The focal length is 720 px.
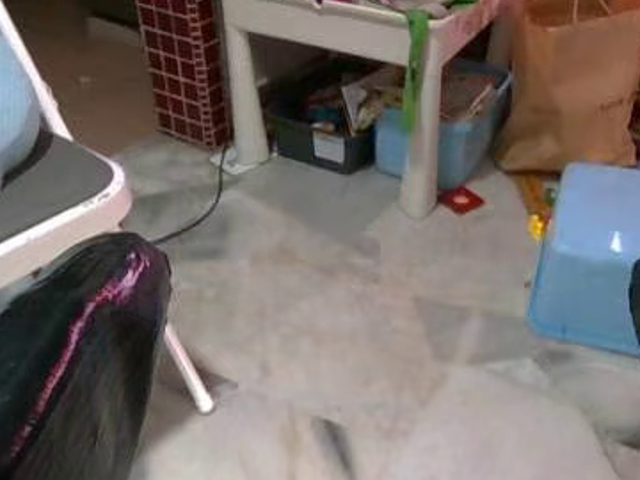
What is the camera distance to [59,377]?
0.067 metres

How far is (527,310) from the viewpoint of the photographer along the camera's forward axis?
1.211 metres

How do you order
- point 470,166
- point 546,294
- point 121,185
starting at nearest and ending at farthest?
point 121,185, point 546,294, point 470,166

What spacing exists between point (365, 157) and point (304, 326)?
1.634ft

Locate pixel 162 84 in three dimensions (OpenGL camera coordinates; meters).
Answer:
(-0.344, 0.341, -1.578)

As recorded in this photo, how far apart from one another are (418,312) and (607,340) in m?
0.307

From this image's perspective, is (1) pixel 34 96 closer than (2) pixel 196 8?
Yes

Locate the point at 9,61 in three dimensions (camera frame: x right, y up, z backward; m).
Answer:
(-0.360, 0.208, -0.842)

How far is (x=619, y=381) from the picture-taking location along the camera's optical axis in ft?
3.551

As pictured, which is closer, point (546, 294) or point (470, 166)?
point (546, 294)

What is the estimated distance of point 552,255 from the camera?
1.101 meters

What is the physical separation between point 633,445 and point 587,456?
2.80 inches

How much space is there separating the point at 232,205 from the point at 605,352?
29.71 inches

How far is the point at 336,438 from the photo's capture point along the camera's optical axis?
40.06 inches

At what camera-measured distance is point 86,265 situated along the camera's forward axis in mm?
84

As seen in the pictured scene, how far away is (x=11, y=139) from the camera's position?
2.657ft

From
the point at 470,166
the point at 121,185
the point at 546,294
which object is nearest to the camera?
the point at 121,185

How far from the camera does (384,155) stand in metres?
1.523

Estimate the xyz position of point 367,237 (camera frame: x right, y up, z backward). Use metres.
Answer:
(0.091, 0.005, -1.374)

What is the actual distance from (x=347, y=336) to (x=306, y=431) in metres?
0.193

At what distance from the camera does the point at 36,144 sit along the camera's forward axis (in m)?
0.875

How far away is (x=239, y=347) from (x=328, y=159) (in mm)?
535

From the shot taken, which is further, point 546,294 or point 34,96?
point 546,294
